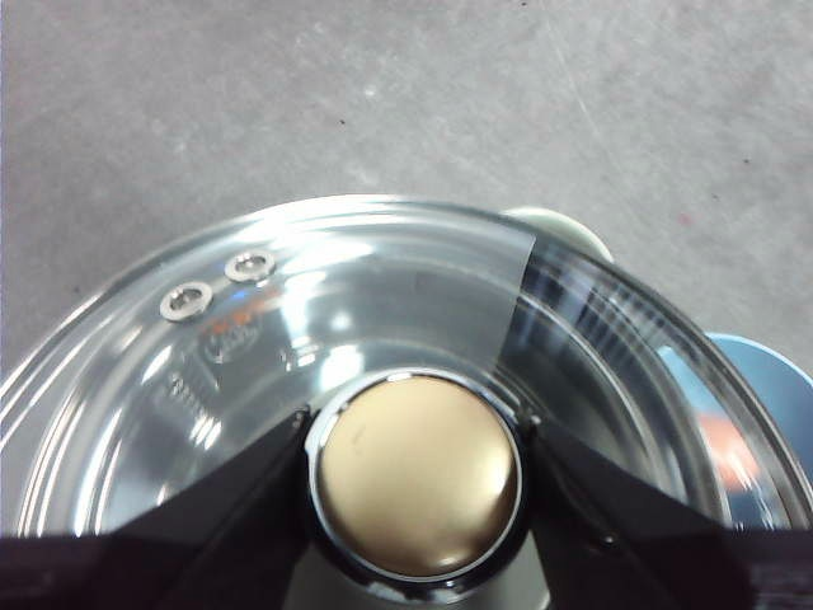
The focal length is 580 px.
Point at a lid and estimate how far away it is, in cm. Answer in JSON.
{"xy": [295, 305], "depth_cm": 20.6}
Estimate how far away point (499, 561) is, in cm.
9.9
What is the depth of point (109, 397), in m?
0.179
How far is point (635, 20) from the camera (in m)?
0.534
